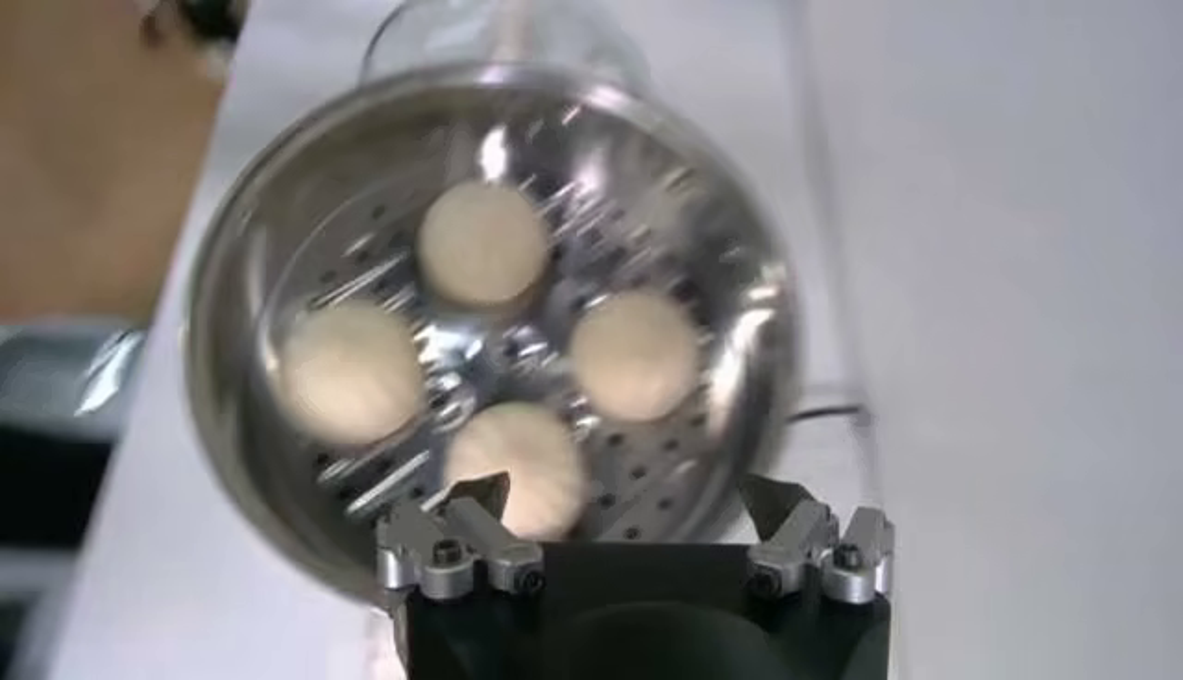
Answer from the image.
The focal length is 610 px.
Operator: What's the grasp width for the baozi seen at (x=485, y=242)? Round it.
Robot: 8 centimeters
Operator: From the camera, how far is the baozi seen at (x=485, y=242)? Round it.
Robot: 35 centimeters
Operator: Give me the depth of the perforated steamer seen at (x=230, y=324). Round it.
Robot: 31 centimeters
